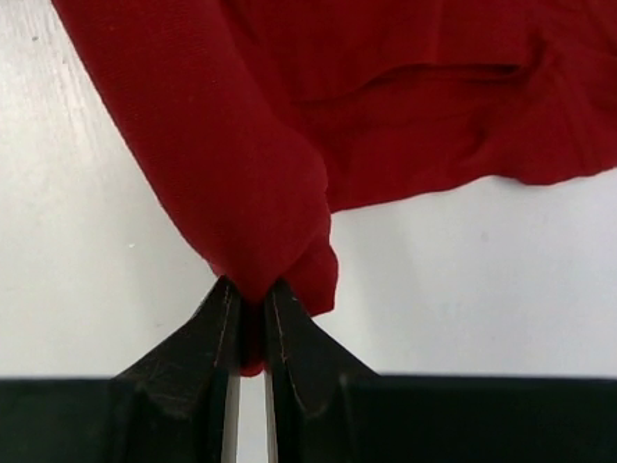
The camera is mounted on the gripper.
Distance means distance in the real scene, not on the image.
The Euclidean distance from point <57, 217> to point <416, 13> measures 23 cm.
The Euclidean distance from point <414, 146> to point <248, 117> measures 19 cm.
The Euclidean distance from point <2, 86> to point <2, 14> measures 4 cm.
